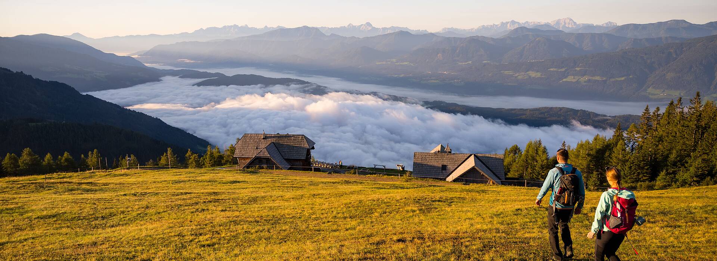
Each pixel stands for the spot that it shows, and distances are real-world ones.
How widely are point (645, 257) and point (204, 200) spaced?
84.6ft

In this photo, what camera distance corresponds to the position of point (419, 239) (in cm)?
1556

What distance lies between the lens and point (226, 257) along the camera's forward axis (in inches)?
578

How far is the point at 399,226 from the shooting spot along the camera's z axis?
18297mm

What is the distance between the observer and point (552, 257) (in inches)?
492

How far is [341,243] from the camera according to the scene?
15508 millimetres

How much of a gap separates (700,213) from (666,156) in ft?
168

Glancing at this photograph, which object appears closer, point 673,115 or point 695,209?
point 695,209

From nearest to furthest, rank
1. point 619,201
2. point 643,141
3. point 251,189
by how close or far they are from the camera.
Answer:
point 619,201
point 251,189
point 643,141

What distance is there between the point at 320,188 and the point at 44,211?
20041 mm

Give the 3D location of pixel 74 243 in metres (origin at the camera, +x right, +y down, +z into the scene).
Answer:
(-13.25, 5.26, 17.31)

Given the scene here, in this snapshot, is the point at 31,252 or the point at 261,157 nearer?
the point at 31,252

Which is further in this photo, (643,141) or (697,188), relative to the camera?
(643,141)

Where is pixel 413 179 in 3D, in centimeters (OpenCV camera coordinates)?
(720, 642, 4891)

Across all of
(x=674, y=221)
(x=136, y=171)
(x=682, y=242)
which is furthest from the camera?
(x=136, y=171)

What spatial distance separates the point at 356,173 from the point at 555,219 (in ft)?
147

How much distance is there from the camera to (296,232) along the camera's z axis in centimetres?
1789

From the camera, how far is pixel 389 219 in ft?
65.5

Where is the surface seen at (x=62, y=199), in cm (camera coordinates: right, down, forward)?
(-2251, 524, 2825)

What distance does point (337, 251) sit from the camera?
14250 mm

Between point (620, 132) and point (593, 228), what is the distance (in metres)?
82.1

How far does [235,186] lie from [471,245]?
27.8 metres

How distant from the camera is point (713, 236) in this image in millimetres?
14578
